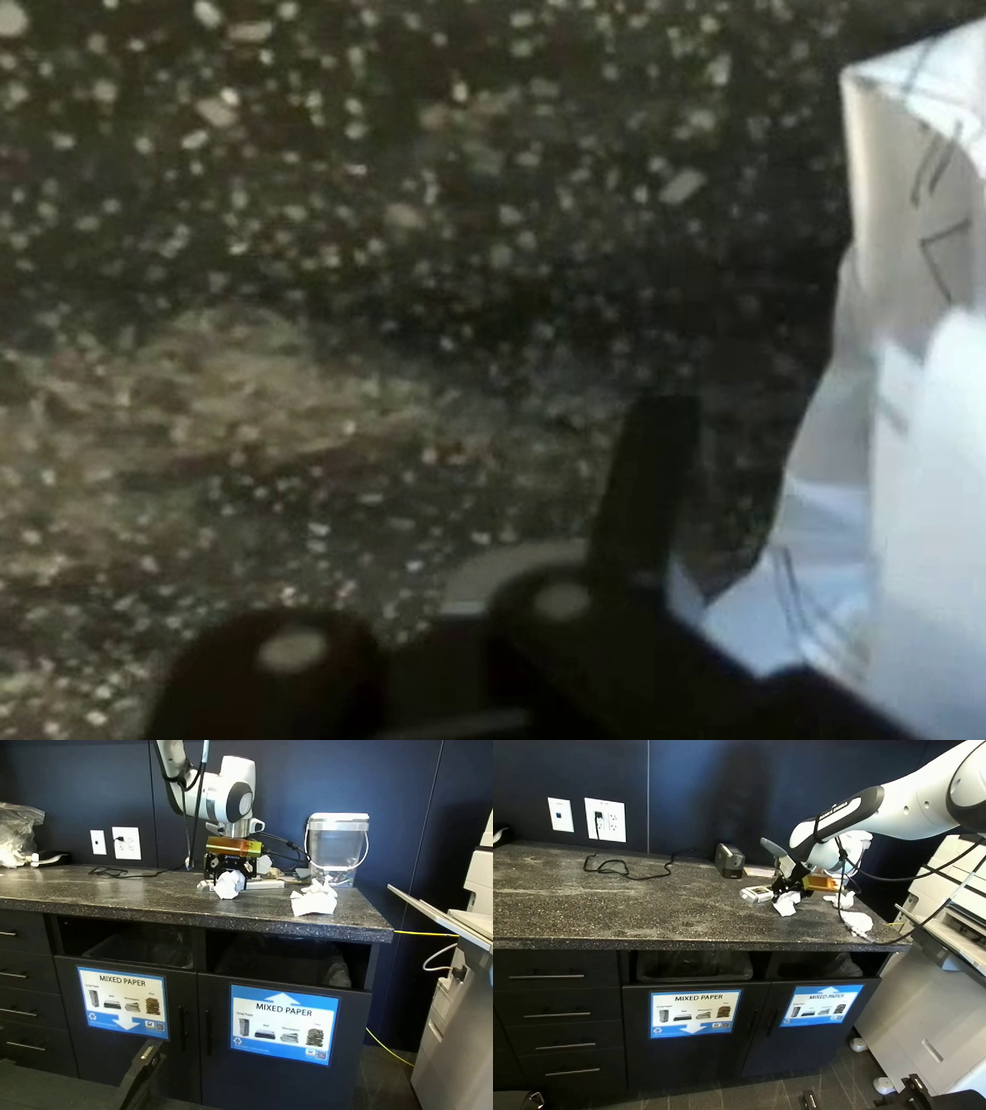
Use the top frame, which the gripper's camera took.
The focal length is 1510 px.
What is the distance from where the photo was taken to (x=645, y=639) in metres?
0.113

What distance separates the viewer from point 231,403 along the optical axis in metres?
0.186

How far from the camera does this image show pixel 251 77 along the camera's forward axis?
0.158 m

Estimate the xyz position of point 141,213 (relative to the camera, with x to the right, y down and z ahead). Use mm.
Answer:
(-36, -17, 170)

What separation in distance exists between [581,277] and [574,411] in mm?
20

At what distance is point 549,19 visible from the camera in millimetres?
151

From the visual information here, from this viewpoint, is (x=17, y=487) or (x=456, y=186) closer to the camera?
(x=456, y=186)

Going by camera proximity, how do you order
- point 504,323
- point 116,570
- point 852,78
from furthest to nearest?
point 116,570, point 504,323, point 852,78

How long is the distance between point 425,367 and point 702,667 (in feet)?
0.262

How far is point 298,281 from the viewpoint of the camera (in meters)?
0.174

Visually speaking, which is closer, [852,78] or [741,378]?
[852,78]

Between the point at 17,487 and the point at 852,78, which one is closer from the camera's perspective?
the point at 852,78

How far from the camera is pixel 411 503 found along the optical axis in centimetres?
19.5

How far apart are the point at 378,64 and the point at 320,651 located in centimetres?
6.6

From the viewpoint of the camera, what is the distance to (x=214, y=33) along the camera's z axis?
156mm

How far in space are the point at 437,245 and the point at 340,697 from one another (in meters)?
0.071

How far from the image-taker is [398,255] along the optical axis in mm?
171

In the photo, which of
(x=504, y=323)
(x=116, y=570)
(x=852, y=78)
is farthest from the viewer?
(x=116, y=570)

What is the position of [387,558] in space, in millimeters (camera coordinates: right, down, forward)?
(-12, 23, 201)

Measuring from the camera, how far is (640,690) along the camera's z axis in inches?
4.12

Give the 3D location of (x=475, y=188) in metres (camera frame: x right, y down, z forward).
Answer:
(-0.002, -0.019, 0.165)

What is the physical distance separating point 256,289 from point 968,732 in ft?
0.295

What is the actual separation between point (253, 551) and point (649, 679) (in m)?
0.104
